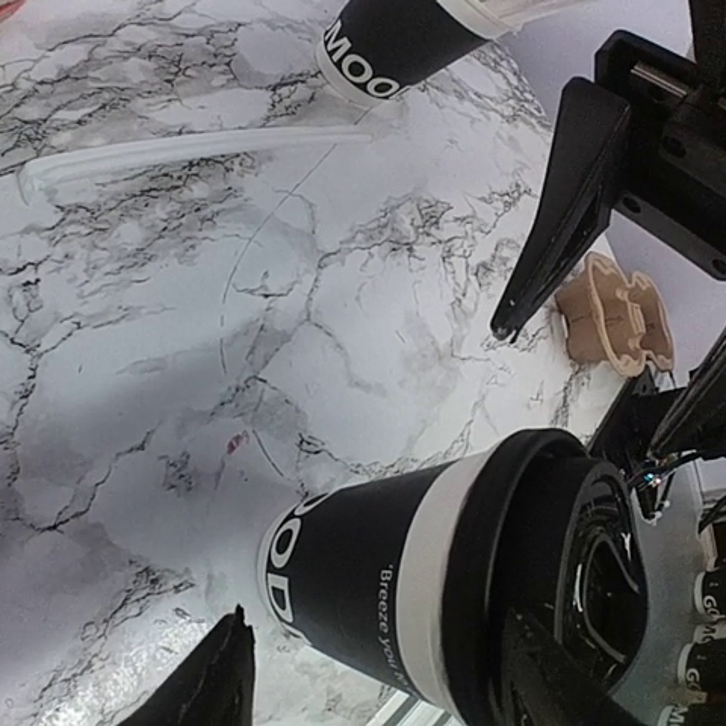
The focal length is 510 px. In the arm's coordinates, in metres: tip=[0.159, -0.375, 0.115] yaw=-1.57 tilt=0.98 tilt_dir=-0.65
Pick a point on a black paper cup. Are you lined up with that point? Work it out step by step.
Black paper cup: at (378, 567)
Spot straight below the gripper: (185, 582)
Error right in the picture ≈ 0.020 m
Error up in the picture ≈ 0.012 m
Picture right, in the arm's axes = (cos(yaw), sin(yaw)) = (cos(-1.57), sin(-1.57)) = (0.001, -1.000)
Picture up, in the arm's axes = (-sin(yaw), cos(yaw)) = (1.000, 0.001)
Move = error right * picture right + error up * picture up = 0.020 * (0.001, -1.000) + 0.012 * (1.000, 0.001) = (0.012, -0.020) m
New position = tip + move = (0.159, -0.375) + (0.012, -0.020) = (0.171, -0.395) m
Length of the move = sqrt(0.012^2 + (-0.020)^2) = 0.023 m
Lined up (within 0.02 m)? 0.023 >= 0.02, so no
